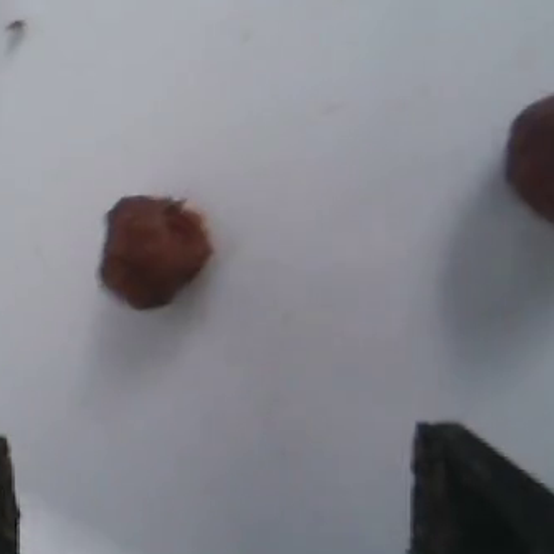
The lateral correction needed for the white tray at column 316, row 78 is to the right.
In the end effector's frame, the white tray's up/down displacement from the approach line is five centimetres up.
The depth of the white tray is eighteen centimetres.
